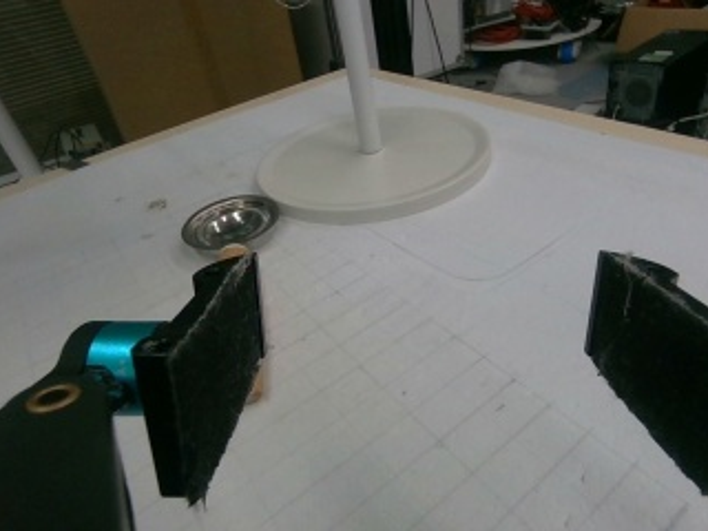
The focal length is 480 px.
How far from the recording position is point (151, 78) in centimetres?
177.0

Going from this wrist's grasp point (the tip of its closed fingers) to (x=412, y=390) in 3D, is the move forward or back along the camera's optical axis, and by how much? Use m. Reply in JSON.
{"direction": "forward", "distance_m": 0.114}

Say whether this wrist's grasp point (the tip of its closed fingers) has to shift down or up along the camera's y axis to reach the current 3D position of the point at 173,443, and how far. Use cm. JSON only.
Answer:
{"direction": "down", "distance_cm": 1.8}

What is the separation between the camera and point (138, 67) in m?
1.739

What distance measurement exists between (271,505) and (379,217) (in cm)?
21.0

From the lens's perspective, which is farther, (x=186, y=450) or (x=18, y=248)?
(x=18, y=248)

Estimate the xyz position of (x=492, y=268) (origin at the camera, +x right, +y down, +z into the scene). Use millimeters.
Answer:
(84, 2, 286)

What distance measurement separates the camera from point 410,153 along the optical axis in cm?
40.9

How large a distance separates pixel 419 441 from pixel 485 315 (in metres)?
0.083

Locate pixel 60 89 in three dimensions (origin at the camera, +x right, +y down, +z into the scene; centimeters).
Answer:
(-117.5, -70.7, 197.4)

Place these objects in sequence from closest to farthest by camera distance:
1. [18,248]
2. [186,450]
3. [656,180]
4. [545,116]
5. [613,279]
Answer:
[186,450] < [613,279] < [656,180] < [18,248] < [545,116]

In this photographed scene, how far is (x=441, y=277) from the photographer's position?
288mm

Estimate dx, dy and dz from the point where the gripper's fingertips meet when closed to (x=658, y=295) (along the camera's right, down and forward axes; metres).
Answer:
(0.036, -0.001, -0.035)

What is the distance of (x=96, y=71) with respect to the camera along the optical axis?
1.707 meters

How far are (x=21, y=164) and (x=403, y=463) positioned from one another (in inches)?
84.93

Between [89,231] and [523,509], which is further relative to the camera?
[89,231]

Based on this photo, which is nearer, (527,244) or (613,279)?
(613,279)

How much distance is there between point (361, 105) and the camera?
399 mm

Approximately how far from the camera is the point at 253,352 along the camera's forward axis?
0.327 feet

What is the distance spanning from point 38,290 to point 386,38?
4.641ft

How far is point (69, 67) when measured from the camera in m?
1.960

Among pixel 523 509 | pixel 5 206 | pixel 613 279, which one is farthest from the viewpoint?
pixel 5 206

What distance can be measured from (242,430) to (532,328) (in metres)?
0.150

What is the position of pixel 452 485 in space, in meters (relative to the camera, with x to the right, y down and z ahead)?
(0.039, 0.086, 0.185)

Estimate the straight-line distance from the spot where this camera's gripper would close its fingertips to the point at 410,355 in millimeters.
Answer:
138

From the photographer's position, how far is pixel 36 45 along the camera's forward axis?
6.182 feet

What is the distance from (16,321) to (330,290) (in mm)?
215
